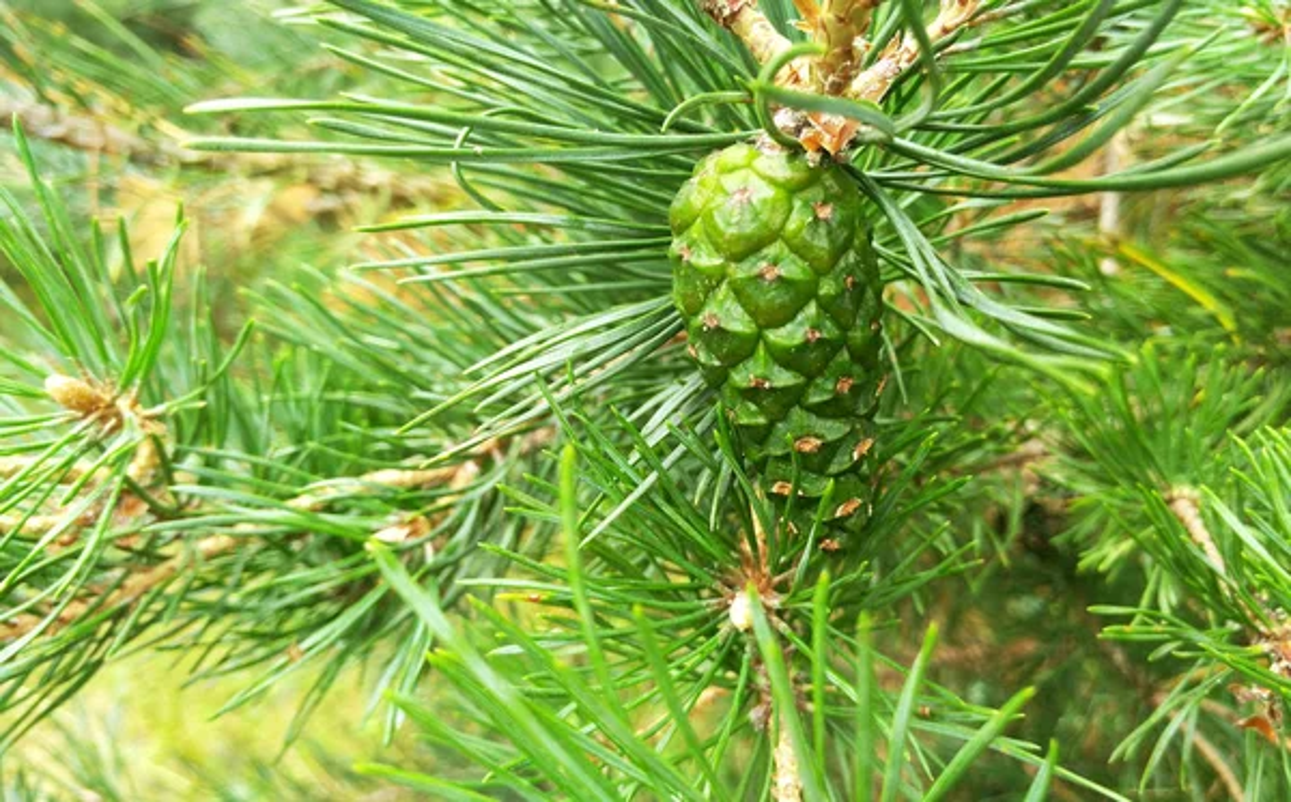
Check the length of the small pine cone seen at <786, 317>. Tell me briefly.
Approximately 4.1 cm.

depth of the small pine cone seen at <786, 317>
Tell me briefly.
Maybe 15.2 cm.

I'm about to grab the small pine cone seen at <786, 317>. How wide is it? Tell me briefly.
Around 2.1 cm, I'd say.

